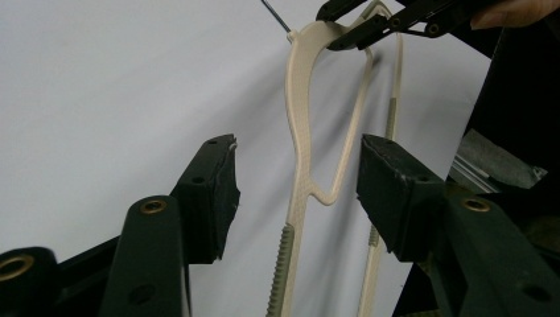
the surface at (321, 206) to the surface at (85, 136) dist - 19.3cm
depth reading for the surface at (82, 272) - 6.4cm
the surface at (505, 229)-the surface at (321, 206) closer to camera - The surface at (505, 229)
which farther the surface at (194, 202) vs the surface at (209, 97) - The surface at (209, 97)
